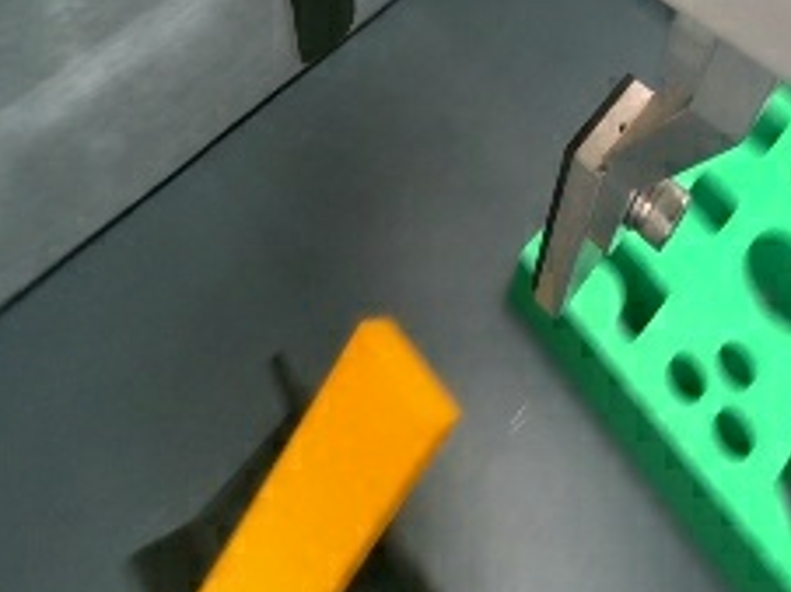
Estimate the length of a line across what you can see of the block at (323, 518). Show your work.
Physical size ≈ 5.5 cm
Edges: (266, 482), (370, 547)
Size in pixels = √((370 − 266)² + (547 − 482)²) = 123 px
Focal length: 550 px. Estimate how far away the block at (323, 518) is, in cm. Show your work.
Distance = focal length × physical size ÷ size in pixels = 550 × 5.5 ÷ 123 = 24.6 cm
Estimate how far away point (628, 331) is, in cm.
37.0
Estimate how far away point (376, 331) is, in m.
0.242
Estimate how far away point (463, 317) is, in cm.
37.7
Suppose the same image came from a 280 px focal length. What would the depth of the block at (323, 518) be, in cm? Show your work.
Distance = focal length × physical size ÷ size in pixels = 280 × 5.5 ÷ 123 = 12.5 cm
